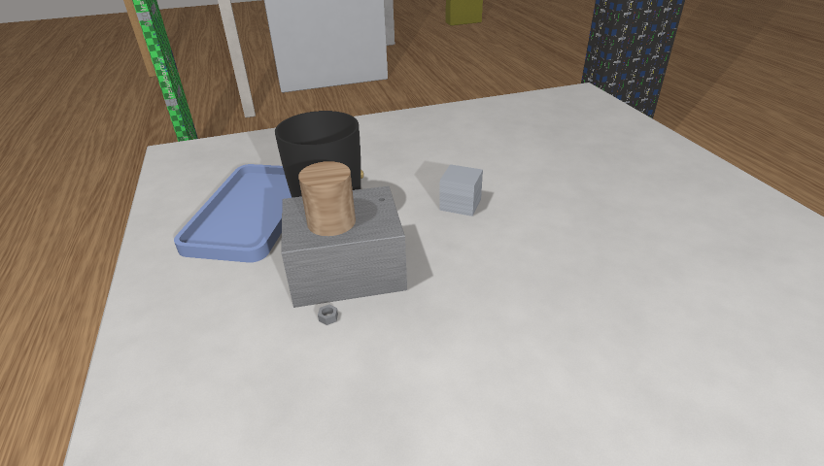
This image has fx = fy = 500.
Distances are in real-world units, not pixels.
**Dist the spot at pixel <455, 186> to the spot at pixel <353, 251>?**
0.139 m

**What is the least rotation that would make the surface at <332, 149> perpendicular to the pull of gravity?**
90°

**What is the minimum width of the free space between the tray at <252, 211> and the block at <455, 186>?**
0.136 m

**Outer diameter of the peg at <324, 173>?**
0.036 m

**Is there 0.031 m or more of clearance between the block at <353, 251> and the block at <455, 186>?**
yep

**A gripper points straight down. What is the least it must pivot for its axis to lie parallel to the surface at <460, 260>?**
90°

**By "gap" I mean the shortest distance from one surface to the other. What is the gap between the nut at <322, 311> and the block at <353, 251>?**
0.009 m

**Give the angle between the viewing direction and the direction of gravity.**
54°

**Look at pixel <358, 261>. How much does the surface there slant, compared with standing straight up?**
0°

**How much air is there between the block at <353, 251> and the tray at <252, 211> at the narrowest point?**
0.019 m

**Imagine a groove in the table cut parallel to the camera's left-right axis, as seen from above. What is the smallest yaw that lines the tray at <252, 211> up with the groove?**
81°

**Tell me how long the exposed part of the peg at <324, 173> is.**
0.041 m

